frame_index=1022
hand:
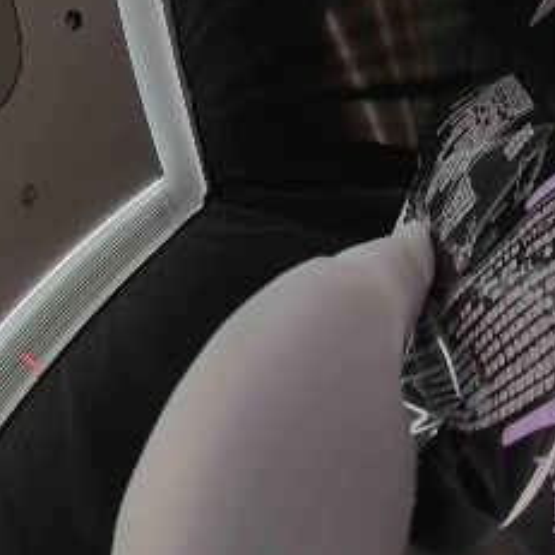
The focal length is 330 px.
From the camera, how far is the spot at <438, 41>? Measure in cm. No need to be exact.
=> 82 cm
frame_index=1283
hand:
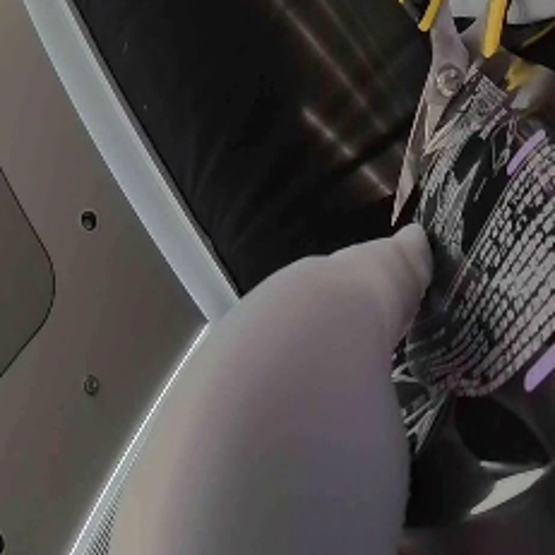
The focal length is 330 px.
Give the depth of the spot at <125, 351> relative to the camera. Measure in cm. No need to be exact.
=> 129 cm
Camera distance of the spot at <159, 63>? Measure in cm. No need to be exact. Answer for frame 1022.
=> 129 cm
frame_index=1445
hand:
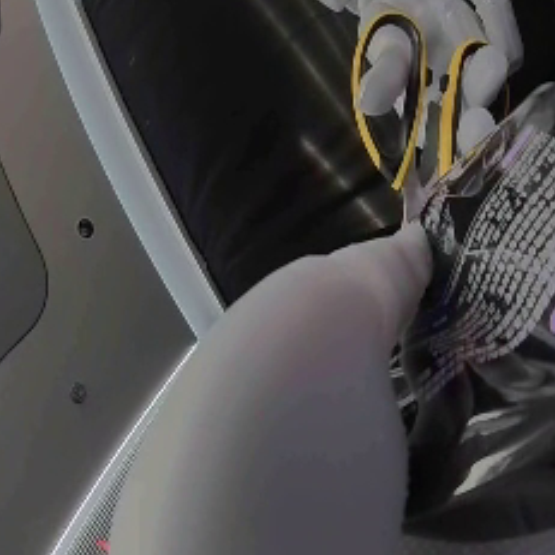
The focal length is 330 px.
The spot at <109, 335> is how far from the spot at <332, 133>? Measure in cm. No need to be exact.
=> 109 cm
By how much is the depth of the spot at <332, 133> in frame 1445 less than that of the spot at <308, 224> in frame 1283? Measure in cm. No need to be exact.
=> 23 cm
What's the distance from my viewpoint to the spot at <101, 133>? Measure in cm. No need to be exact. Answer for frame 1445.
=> 135 cm
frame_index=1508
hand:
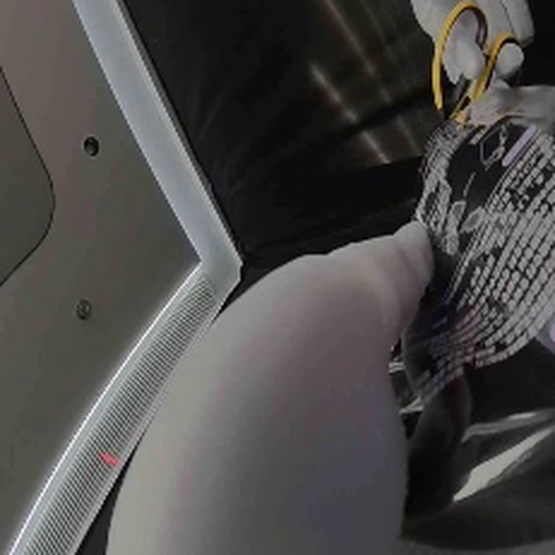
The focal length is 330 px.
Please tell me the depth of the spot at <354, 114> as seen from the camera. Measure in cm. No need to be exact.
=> 116 cm
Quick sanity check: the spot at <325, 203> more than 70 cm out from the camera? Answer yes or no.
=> yes
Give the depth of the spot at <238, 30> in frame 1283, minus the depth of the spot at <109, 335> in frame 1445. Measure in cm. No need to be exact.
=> -19 cm
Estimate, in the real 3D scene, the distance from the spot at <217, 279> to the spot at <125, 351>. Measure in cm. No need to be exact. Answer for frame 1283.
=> 54 cm
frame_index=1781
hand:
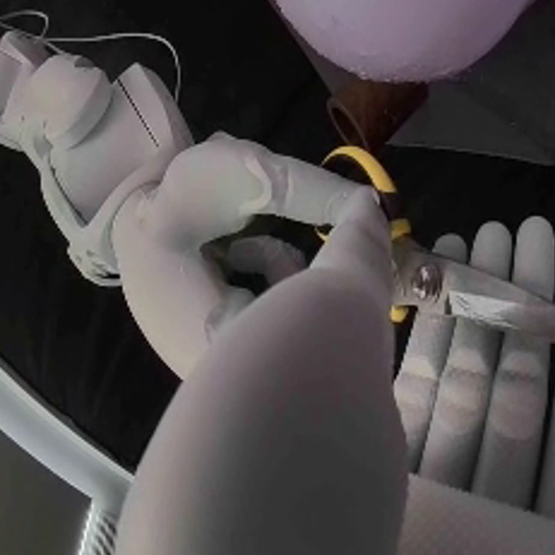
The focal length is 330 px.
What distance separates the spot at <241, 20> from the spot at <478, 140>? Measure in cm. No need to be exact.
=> 107 cm
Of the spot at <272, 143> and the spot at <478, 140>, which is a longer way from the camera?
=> the spot at <272, 143>
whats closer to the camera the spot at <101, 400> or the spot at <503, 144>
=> the spot at <503, 144>
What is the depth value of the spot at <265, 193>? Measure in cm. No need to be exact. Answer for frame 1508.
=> 154 cm
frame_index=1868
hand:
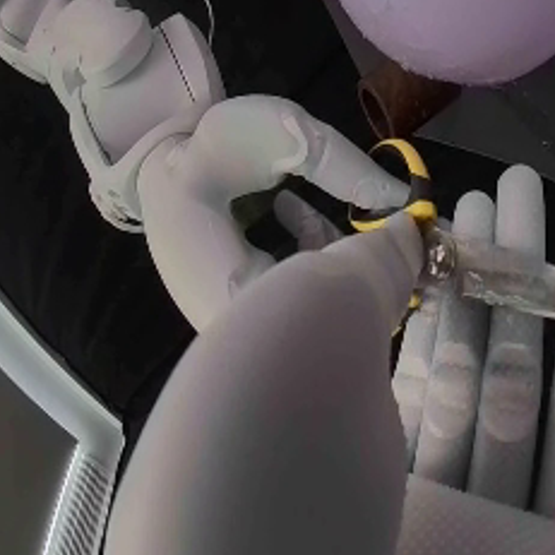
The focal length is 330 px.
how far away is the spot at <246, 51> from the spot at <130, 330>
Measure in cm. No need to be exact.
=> 104 cm
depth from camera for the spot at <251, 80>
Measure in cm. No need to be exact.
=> 112 cm
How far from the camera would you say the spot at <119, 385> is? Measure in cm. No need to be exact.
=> 150 cm
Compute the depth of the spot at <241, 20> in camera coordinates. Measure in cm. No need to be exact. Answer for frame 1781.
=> 107 cm
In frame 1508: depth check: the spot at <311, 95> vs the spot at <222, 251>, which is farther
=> the spot at <222, 251>
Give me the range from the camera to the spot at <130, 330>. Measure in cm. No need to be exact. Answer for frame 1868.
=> 141 cm
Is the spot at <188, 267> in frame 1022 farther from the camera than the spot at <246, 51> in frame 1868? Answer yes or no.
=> yes
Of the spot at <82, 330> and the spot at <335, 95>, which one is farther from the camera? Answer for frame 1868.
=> the spot at <82, 330>
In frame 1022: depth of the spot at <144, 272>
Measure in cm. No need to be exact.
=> 140 cm
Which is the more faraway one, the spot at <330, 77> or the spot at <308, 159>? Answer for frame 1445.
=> the spot at <308, 159>
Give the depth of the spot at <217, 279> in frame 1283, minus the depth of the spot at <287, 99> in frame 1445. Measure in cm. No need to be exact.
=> 50 cm
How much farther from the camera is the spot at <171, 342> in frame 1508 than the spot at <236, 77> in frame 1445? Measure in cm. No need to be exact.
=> 26 cm
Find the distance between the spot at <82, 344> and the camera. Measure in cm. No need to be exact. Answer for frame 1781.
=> 129 cm
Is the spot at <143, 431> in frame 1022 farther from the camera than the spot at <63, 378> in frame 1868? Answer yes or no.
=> no
